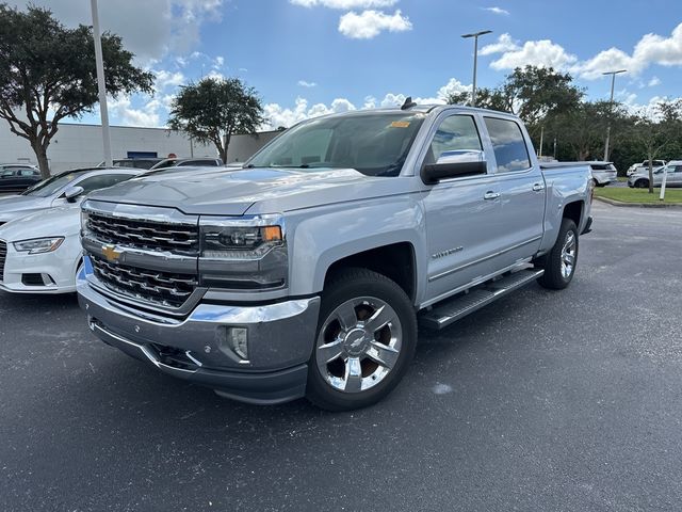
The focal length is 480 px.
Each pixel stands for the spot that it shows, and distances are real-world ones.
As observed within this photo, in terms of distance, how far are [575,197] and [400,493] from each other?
181 inches

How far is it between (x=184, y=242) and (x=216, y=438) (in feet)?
3.98

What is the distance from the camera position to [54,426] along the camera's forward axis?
3.00 metres

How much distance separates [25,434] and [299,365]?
1.78m

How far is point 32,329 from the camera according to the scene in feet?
15.4

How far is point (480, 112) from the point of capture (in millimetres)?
4328

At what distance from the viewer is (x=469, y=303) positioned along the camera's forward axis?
12.9ft

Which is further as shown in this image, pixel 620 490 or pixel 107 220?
pixel 107 220

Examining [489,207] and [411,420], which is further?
[489,207]

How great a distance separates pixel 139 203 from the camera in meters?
2.70

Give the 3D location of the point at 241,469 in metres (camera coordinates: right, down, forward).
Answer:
(-0.53, 1.14, 2.56)

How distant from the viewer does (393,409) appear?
3.15 meters

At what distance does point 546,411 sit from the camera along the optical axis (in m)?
3.11

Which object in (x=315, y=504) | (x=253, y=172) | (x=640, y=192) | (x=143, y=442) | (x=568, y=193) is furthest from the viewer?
(x=640, y=192)

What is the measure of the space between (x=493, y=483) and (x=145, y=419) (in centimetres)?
211

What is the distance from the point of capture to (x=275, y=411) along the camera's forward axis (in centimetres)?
317

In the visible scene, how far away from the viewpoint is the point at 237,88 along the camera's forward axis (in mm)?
34125

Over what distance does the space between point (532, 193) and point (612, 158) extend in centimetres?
4444

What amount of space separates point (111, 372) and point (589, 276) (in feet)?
19.6

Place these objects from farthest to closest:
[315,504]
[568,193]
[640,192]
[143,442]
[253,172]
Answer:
1. [640,192]
2. [568,193]
3. [253,172]
4. [143,442]
5. [315,504]

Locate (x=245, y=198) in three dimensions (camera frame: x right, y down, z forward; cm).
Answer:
(-49, -30, 249)

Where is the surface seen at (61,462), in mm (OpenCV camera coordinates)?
(-1532, 1129, 2629)

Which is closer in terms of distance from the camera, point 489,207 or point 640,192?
point 489,207
